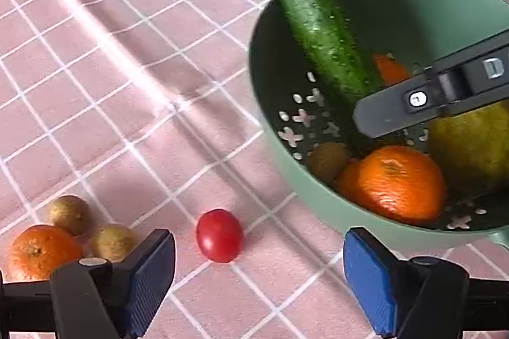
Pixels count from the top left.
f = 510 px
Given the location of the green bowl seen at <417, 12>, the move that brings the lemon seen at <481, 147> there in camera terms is 1in to the left, 4in up and 3in forward.
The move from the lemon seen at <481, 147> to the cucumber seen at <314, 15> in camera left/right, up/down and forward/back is 4in to the left, 3in up and 0in forward.
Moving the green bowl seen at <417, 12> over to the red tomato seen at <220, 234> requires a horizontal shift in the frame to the left.
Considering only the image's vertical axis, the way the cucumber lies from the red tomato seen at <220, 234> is up.
